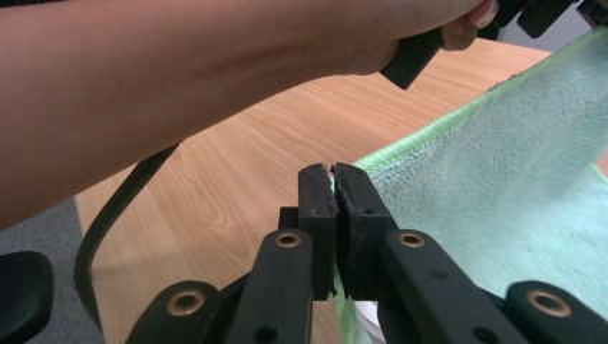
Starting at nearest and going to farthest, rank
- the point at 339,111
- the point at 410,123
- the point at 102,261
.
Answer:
the point at 102,261
the point at 410,123
the point at 339,111

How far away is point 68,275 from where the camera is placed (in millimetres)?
964

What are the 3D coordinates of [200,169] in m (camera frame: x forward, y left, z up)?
(0.313, 0.104, 0.002)

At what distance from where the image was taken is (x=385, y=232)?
7.4 centimetres

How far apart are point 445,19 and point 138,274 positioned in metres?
0.251

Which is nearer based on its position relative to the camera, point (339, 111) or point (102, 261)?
point (102, 261)

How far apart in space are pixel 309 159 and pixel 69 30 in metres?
0.224

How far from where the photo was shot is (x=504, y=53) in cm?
45.0

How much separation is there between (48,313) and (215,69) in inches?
10.01

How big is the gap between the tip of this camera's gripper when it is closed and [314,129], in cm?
24.1

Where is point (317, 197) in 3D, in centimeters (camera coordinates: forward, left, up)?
(8.5, -0.4, -0.7)

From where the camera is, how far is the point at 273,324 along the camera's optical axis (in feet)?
0.158

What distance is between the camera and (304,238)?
0.233ft

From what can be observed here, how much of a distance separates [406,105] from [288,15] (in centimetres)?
27.9

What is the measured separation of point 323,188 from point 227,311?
0.042m

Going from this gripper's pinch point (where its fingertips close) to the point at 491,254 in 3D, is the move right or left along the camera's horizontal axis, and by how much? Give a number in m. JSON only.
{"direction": "right", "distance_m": 0.116}

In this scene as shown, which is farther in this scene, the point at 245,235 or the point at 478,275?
the point at 245,235

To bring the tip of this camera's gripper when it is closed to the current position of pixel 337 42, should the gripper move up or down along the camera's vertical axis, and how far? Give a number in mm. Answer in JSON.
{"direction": "up", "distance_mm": 63}

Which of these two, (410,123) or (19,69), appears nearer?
(19,69)

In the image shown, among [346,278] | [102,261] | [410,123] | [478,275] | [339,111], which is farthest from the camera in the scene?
[339,111]

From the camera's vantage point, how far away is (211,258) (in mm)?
229

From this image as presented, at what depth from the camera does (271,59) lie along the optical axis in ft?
0.426

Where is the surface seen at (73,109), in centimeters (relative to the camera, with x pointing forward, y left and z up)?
(10.6, 7.9, 2.1)

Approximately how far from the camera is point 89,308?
20.7 centimetres

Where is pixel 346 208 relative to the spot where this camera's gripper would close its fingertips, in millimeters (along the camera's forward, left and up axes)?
(-31, -2, -3)

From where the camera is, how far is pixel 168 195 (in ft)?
0.944

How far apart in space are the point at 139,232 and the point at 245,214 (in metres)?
0.089
